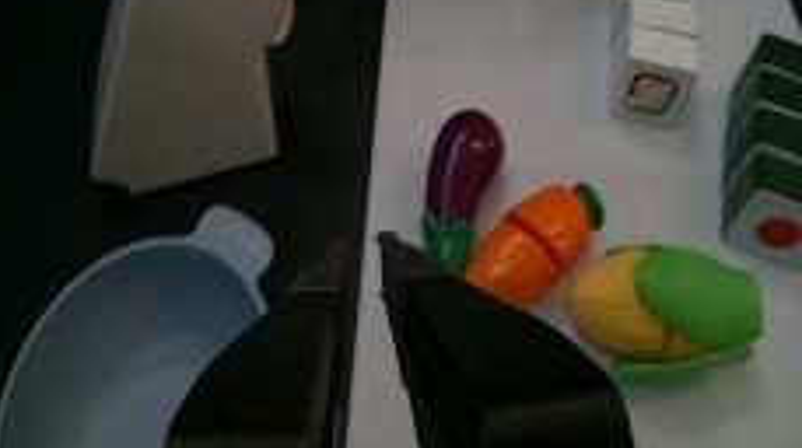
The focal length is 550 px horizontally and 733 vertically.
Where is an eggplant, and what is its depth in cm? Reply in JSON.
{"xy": [467, 152], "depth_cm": 28.4}
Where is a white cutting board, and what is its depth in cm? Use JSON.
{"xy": [467, 22], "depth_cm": 35.7}
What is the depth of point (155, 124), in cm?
27.9
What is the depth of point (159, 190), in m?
0.314
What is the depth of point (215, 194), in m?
0.312
